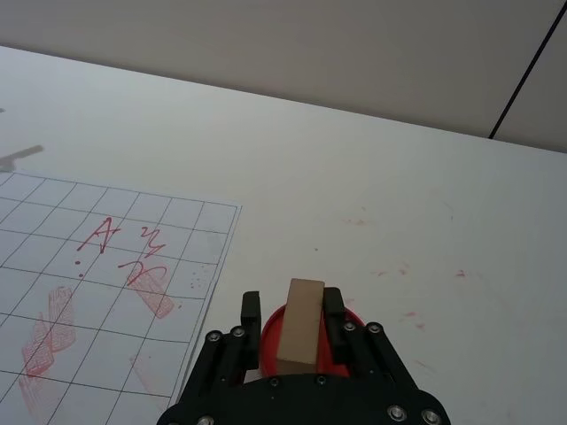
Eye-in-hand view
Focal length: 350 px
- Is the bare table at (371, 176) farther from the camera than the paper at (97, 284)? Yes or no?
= yes
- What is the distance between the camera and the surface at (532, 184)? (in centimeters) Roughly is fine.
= 36
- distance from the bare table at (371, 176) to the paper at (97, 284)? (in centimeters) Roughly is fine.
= 25
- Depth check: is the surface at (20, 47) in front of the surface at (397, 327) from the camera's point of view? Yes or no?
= no
